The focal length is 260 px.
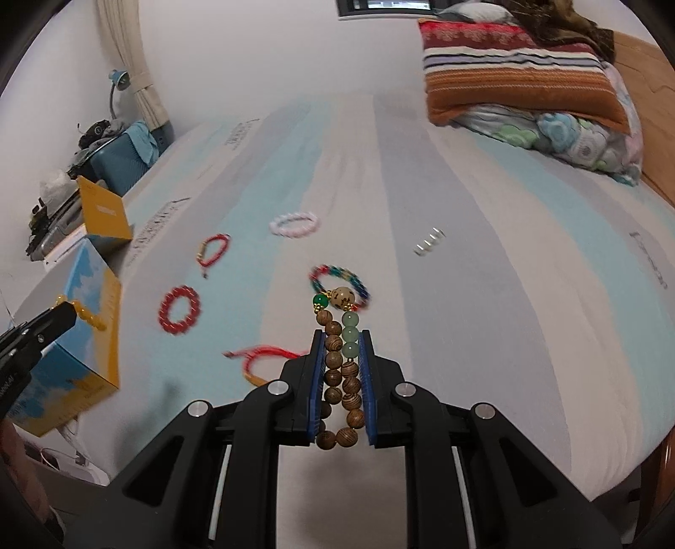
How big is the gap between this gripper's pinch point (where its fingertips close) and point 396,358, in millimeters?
116

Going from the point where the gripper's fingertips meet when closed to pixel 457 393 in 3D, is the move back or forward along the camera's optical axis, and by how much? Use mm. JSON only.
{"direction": "forward", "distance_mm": 66}

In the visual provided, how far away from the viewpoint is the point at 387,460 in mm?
167

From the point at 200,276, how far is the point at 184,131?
1.24 metres

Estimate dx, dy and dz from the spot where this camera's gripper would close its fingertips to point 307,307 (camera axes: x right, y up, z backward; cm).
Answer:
(-4.2, 0.2, -15.0)

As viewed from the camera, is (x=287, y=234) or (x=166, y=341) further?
(x=287, y=234)

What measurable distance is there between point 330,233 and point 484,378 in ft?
0.88

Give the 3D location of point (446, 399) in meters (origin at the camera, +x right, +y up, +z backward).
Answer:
(0.088, -0.107, -0.194)

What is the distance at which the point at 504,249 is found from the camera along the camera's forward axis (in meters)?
0.30

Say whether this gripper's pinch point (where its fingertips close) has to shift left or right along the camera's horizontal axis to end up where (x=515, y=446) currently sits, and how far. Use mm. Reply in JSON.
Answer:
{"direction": "right", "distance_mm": 43}

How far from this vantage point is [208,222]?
0.45m

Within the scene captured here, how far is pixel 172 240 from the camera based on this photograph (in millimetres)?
426

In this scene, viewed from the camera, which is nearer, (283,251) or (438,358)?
(438,358)

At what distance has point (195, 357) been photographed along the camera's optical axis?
0.819 feet

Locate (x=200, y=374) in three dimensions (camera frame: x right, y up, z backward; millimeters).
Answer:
(-156, -107, -235)

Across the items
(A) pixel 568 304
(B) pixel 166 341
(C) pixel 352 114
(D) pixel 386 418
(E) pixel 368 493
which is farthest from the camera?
(C) pixel 352 114

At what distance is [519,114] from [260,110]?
106.8 centimetres

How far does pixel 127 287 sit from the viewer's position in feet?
1.14

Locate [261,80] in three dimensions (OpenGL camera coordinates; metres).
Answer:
(-0.379, 0.891, -0.897)

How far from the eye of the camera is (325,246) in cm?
34.5

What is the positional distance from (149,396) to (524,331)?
1.397 feet

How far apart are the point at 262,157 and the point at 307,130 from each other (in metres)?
0.21

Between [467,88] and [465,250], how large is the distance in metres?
0.60

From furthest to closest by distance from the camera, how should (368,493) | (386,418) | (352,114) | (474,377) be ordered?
(352,114) > (474,377) > (368,493) > (386,418)

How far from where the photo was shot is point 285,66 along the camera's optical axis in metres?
0.85

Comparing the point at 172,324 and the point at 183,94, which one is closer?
the point at 172,324

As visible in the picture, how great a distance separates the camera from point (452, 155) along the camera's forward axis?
536 millimetres
